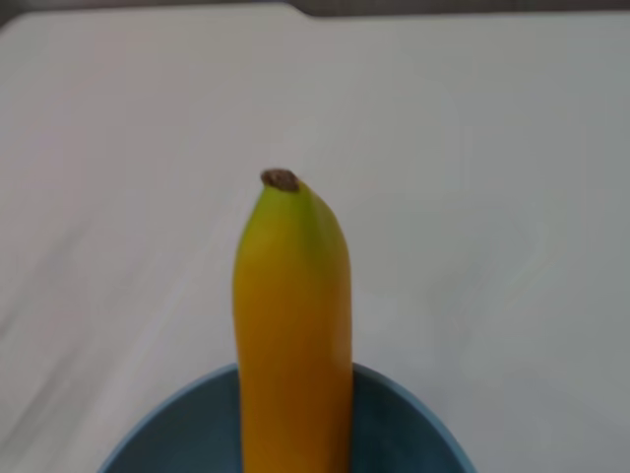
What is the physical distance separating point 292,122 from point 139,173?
0.388ft

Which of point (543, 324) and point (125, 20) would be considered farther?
point (125, 20)

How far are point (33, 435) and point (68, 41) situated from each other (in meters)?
0.44

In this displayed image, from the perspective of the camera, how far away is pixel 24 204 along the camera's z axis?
441 mm

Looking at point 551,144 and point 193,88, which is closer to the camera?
point 551,144

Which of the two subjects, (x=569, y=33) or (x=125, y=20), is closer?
(x=569, y=33)

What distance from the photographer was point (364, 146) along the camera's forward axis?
39.0 cm

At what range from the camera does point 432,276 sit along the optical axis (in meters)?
0.31

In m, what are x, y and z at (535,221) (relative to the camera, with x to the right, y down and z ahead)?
(0.113, -0.009, 0.316)

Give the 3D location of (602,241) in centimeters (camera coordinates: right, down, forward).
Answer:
(13.9, 0.2, 29.8)

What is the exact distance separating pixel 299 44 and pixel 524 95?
0.20 meters

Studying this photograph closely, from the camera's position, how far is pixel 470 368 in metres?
0.27

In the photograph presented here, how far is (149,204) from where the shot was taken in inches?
16.17

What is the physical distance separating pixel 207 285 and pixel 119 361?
0.204ft

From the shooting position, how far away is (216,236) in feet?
1.22

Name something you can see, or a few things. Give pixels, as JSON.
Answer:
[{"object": "bowl", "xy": [394, 424]}, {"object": "banana", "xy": [293, 325]}]

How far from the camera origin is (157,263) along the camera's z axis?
370 millimetres

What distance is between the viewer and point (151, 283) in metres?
0.36
